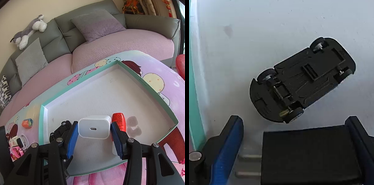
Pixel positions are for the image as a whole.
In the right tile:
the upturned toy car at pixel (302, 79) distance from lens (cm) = 11.8
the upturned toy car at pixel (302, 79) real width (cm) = 3.3
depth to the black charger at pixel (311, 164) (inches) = 3.5
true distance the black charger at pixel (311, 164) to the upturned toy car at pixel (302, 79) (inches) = 2.0
